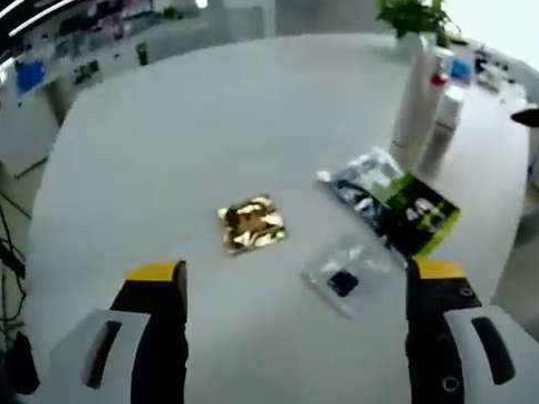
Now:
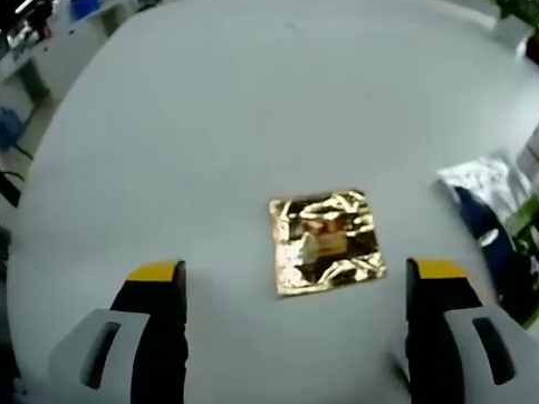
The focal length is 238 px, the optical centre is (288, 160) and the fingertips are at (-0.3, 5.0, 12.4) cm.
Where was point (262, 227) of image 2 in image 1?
[212, 226]
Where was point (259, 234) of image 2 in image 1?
[213, 228]
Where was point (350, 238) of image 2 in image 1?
[266, 221]
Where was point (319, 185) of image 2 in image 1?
[244, 197]
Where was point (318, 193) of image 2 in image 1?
[243, 201]
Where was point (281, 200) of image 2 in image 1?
[223, 208]
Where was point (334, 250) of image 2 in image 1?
[257, 228]
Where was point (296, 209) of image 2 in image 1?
[232, 211]
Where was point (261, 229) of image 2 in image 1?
[211, 227]
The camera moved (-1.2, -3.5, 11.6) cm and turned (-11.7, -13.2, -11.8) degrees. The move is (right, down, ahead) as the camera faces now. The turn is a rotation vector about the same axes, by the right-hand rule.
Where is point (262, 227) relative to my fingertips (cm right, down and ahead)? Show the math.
In image 1: (212, 226)
Lens distortion: small
Corrected for the turn = (212, 226) rotated by (11.7, 13.2, 11.8) degrees = (264, 164)
Shift in y = 164 - 227 = -63 px
Pixels from centre = 164 - 160 = 4 px
Depth = (focal length * move down - pixels from centre * move ahead) / shift = (238 * (-3.5) - 4 * 11.6) / (-63) = (-833 - 46.4) / (-63) = -879.4 / (-63) = 14.0 cm
Right of the camera = (x - centre x) * depth / focal length = (262 - 288) * 14.0 / 238 = -1.5 cm
Down from the camera = (y - centre y) * depth / focal length = (227 - 160) * 14.0 / 238 = 3.9 cm
From the fingertips = (right, down, depth) - fingertips = (-1.5, 3.9, 14.0) - (-0.3, 5.0, 12.4) = (-1.2, -1.1, 1.6) cm
Between the fingers? no
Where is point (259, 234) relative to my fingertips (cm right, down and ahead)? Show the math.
In image 1: (213, 228)
Lens distortion: small
Corrected for the turn = (213, 228) rotated by (11.7, 13.2, 11.8) degrees = (265, 166)
Shift in y = 166 - 234 = -68 px
Pixels from centre = 166 - 160 = 6 px
Depth = (focal length * move down - pixels from centre * move ahead) / shift = (238 * (-3.5) - 6 * 11.6) / (-68) = (-833 - 69.6) / (-68) = -902.6 / (-68) = 13.3 cm
Right of the camera ~ -1.7 cm
Down from the camera ~ 4.3 cm
From the fingertips = (right, down, depth) - fingertips = (-1.7, 4.3, 13.3) - (-0.3, 5.0, 12.4) = (-1.4, -0.7, 0.9) cm
Between the fingers? maybe
